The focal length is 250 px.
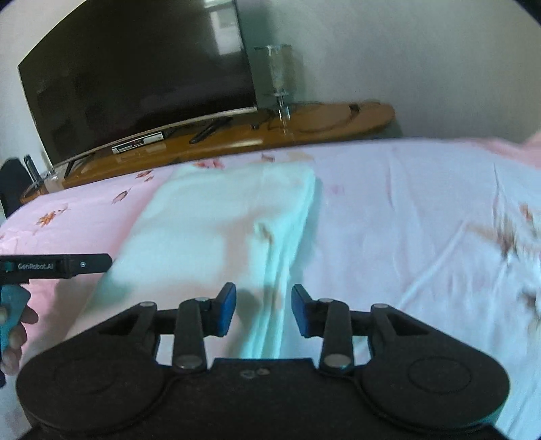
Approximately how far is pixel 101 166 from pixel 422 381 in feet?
3.860

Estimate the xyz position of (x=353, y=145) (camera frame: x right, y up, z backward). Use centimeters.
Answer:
(14.8, 14.7, -39.2)

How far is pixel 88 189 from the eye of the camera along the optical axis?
0.458 metres

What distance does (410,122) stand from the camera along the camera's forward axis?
889 millimetres

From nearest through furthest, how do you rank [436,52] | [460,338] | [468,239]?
[460,338], [468,239], [436,52]

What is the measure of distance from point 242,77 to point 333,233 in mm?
688

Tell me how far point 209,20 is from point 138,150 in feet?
1.899

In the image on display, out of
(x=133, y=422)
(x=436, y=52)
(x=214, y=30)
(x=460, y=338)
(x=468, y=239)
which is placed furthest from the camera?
(x=436, y=52)

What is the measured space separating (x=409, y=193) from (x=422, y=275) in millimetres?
125

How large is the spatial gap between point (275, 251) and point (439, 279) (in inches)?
5.61

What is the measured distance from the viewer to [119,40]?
587 millimetres

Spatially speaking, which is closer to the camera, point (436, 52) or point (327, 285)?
point (327, 285)

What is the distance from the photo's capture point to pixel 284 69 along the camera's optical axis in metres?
0.771

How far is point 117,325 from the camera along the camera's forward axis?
73mm

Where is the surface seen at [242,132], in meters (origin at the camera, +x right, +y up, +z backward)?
(-0.080, 0.323, -0.773)

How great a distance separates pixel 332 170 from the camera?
32.8 cm

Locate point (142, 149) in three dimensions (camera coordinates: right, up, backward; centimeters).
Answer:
(-49.6, 32.8, -88.1)

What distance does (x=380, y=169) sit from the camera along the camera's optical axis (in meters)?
0.314

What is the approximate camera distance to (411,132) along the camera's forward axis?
919 mm

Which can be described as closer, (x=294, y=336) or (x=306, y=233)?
(x=294, y=336)

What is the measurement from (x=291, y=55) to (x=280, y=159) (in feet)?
2.137

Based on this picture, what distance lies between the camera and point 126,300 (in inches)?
6.65

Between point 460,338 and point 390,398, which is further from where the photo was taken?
point 460,338
